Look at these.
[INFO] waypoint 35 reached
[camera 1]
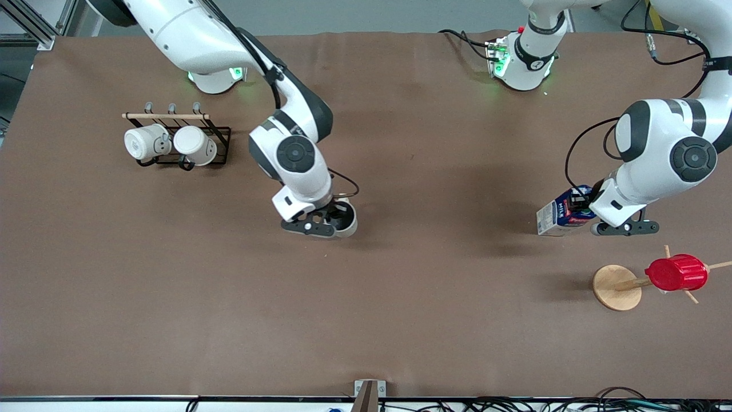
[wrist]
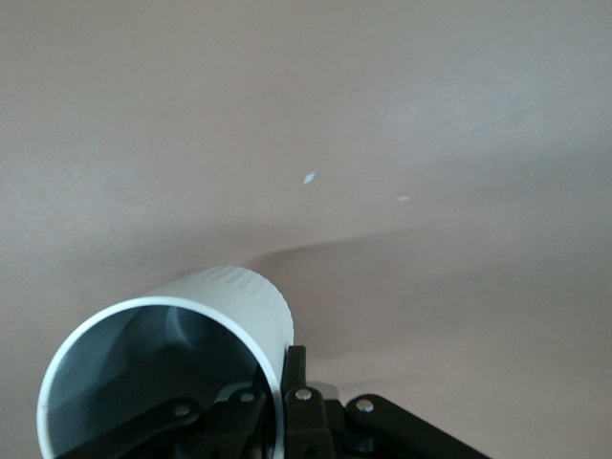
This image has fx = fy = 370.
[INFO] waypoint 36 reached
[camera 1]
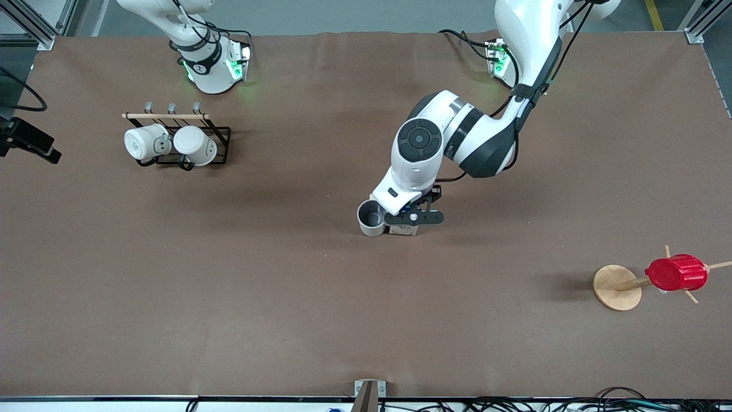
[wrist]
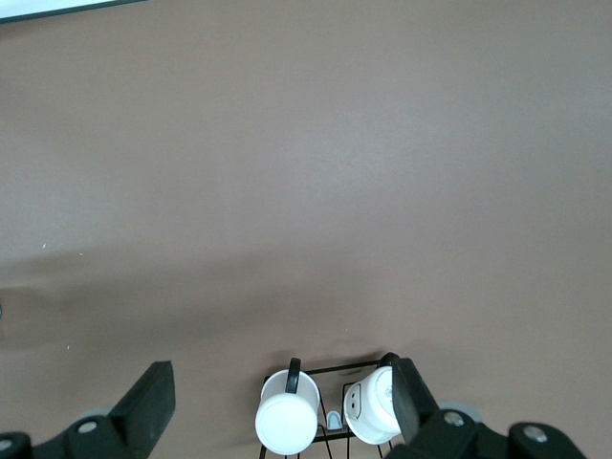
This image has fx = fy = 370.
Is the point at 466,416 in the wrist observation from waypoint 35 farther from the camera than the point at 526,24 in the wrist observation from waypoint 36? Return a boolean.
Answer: False
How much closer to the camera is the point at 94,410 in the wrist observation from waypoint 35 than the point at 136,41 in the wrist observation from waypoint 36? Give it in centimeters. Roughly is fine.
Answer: 46cm
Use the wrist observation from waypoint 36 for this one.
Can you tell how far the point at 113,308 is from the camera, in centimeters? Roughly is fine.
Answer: Approx. 65cm
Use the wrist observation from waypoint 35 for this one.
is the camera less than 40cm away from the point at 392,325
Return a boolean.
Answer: True
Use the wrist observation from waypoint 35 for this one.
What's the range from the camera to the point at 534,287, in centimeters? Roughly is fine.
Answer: Approx. 26cm
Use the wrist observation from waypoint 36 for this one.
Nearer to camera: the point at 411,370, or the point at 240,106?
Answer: The point at 411,370
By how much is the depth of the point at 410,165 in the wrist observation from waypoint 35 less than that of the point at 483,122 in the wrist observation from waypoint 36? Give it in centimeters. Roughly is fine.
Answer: 36cm
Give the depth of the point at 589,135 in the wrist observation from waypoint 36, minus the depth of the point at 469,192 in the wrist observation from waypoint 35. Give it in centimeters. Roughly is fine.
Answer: 36cm
